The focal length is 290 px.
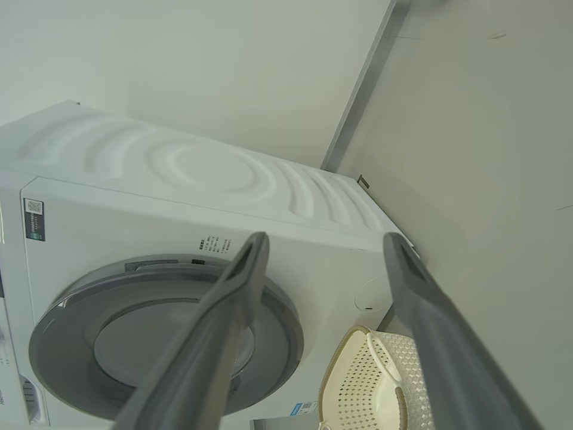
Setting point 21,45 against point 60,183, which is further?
point 21,45

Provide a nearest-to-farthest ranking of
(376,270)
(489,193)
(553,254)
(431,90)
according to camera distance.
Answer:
(553,254)
(489,193)
(376,270)
(431,90)

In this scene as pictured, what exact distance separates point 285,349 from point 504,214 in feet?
1.53

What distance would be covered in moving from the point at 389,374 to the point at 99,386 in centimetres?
53.7

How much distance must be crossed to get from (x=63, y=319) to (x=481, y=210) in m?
0.70

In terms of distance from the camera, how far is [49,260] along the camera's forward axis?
0.44m

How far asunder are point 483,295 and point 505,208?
0.15 m

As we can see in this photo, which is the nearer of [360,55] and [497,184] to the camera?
[497,184]

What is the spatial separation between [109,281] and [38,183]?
0.16m

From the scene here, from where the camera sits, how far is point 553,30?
0.42m

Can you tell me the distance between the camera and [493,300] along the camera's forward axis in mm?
442

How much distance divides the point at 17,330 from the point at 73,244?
205mm

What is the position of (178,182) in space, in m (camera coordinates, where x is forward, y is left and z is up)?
(0.535, 0.189, 0.058)

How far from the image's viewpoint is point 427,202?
2.075 feet

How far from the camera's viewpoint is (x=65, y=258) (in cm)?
44.4

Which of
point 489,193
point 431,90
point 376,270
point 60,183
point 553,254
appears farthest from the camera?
point 431,90

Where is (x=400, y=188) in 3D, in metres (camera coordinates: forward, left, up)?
(0.737, -0.295, 0.069)

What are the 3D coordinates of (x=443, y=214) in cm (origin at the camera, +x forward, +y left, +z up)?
(58.1, -32.7, 0.1)

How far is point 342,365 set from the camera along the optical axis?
0.62 m

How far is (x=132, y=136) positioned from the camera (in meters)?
0.64

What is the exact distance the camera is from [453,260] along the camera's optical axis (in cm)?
53.5

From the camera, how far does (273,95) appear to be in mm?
917
